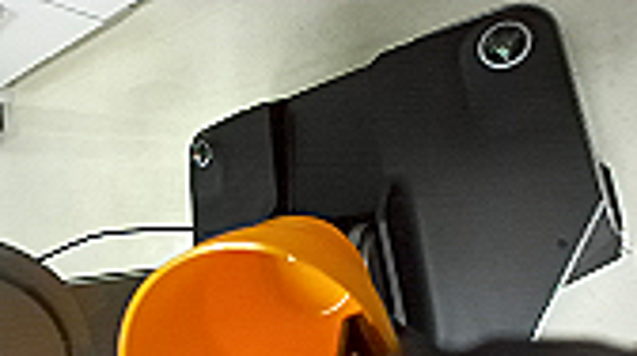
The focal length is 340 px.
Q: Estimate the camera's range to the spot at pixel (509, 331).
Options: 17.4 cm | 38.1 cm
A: 38.1 cm
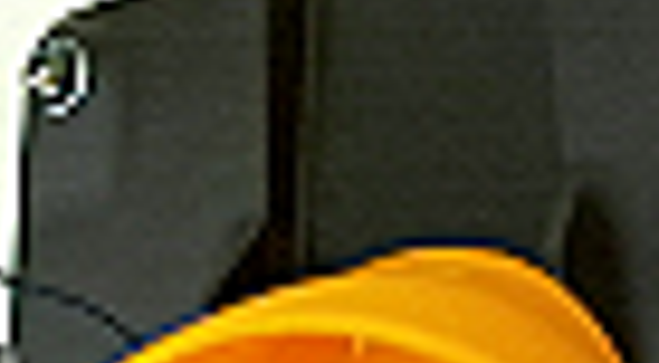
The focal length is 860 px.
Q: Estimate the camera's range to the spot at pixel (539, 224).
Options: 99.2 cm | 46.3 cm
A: 46.3 cm
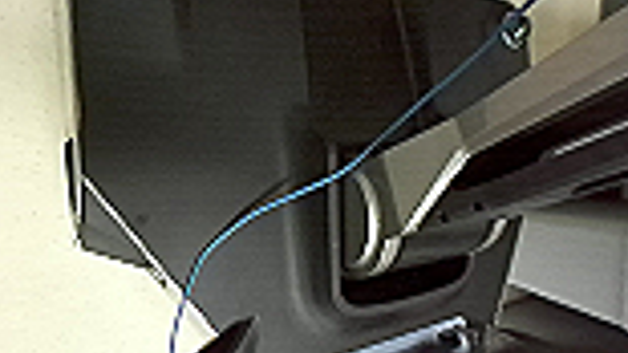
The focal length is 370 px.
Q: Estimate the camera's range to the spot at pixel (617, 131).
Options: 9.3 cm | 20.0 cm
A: 20.0 cm
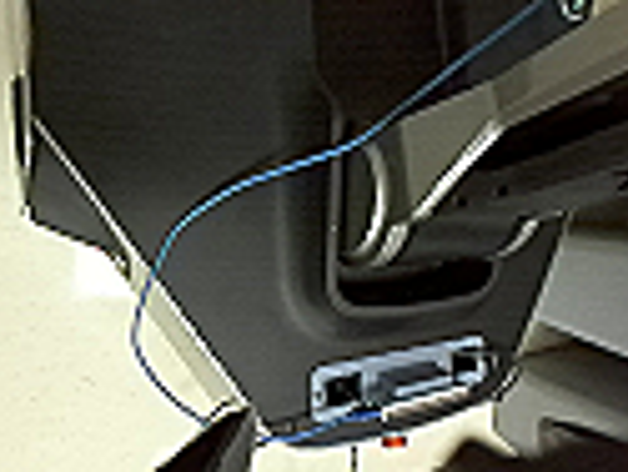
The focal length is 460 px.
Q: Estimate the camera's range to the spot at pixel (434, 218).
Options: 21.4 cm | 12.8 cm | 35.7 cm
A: 35.7 cm
